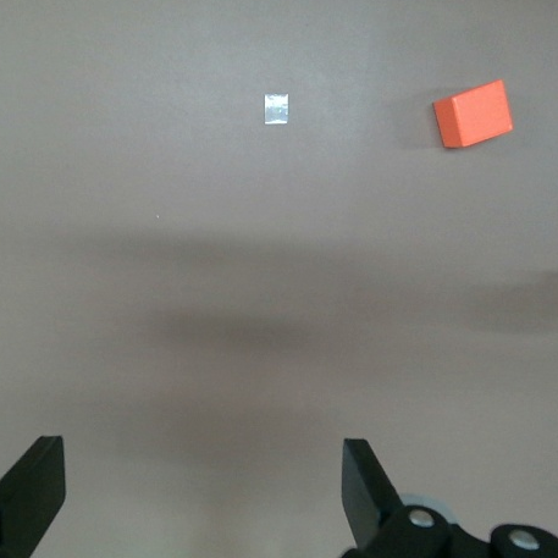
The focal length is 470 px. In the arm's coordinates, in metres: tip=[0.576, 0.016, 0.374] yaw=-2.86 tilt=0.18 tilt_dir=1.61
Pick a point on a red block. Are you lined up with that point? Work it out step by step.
Red block: pixel (473, 115)
Spot straight below the gripper: (239, 240)
Error right in the picture ≈ 0.225 m
Error up in the picture ≈ 0.126 m
Picture right, in the arm's axes = (cos(yaw), sin(yaw)) = (cos(-2.86), sin(-2.86)) = (-0.961, -0.278)
Picture up, in the arm's axes = (-sin(yaw), cos(yaw)) = (0.278, -0.961)
Move = error right * picture right + error up * picture up = 0.225 * (-0.961, -0.278) + 0.126 * (0.278, -0.961) = (-0.181, -0.184) m
Goal = tip + move = (0.576, 0.016) + (-0.181, -0.184) = (0.395, -0.168) m
Distance to move = sqrt((-0.181)^2 + (-0.184)^2) = 0.258 m
Lined up (within 0.02 m)? 0.258 >= 0.02, so no
